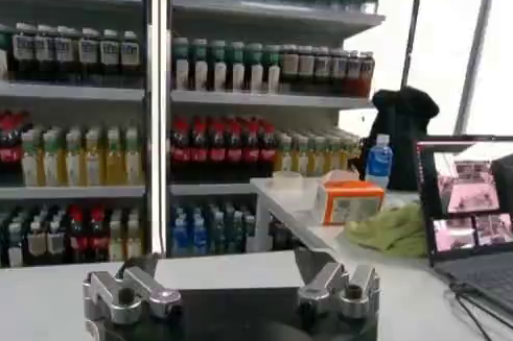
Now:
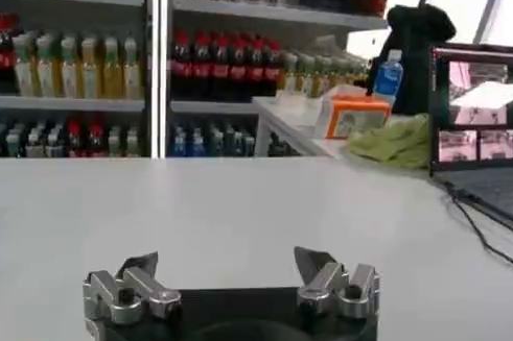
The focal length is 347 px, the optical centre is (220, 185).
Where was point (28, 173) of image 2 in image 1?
[23, 287]
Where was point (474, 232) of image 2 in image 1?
[482, 336]
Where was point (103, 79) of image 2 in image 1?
[106, 167]
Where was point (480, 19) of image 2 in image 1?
[461, 96]
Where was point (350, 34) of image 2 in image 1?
[340, 112]
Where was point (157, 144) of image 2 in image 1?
[158, 228]
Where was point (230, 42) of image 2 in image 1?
[226, 126]
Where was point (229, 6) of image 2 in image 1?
[223, 96]
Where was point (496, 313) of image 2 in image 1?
out of view
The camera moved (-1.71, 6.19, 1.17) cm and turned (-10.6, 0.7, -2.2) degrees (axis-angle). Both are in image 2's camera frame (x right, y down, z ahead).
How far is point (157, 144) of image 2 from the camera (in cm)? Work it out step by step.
Same point in image 1: (158, 228)
Lens distortion: small
Without the rotation = (158, 228) rotated by (10.6, -0.7, 2.2) degrees = (154, 161)
Shift in y = 161 - 144 = 17 px
Pixels from centre = 161 - 185 = -24 px
Depth = (focal length * move down - pixels from centre * move ahead) / shift = (347 * 6.19 - (-24) * 1.17) / 17 = (2147.93 - (-28.08)) / 17 = 2176.01 / 17 = 128.0 cm
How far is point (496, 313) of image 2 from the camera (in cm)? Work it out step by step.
Same point in image 1: out of view, so can't triangulate
Depth: about 33.3 cm
